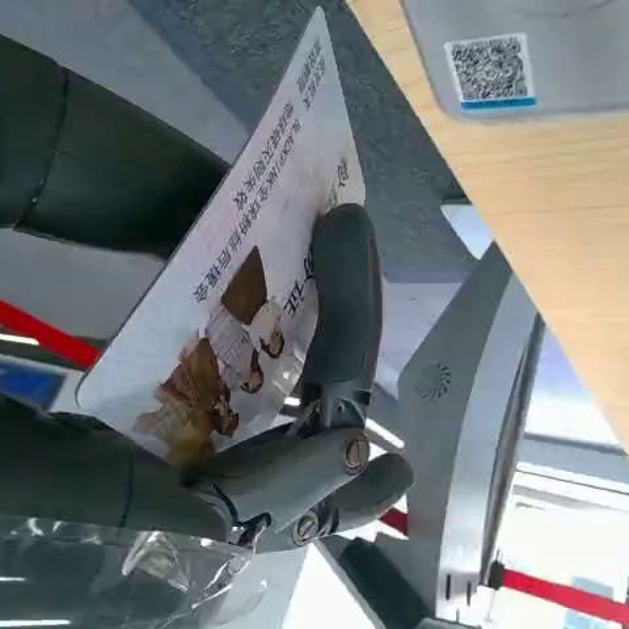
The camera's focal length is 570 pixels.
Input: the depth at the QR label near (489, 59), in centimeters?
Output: Somewhere near 15.5cm.
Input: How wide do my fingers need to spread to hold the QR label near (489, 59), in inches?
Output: That'd be about 0.8in.
